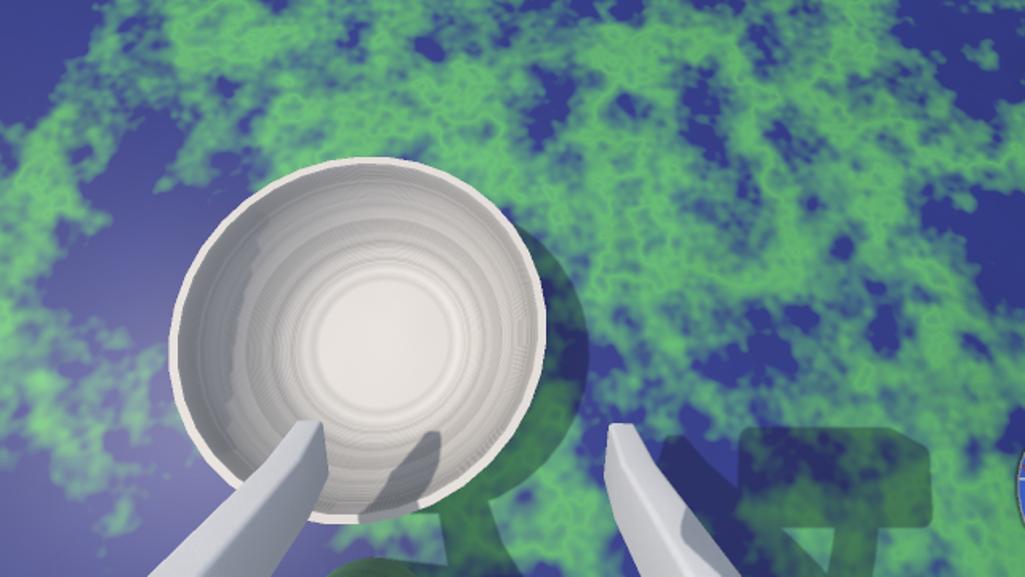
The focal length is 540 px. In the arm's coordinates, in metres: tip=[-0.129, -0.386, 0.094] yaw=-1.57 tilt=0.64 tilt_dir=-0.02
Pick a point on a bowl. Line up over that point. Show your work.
Bowl: at (361, 334)
Going straight down, the gripper lands at: (471, 448)
Gap right in the image ~ -0.050 m
Gap up in the image ~ 0.047 m
Image right, in the arm's axes = (cos(yaw), sin(yaw)) = (cos(-1.57), sin(-1.57)) = (0.001, -1.000)
Image up, in the arm's axes = (-sin(yaw), cos(yaw)) = (1.000, 0.001)
Move = gap right * image right + gap up * image up = -0.050 * (0.001, -1.000) + 0.047 * (1.000, 0.001) = (0.047, 0.050) m
New position = tip + move = (-0.129, -0.386) + (0.047, 0.050) = (-0.082, -0.336) m
Length of the move = sqrt(0.047**2 + 0.050**2) = 0.069 m
Lined up before moving (within 0.02 m)? 0.069 >= 0.02, so no
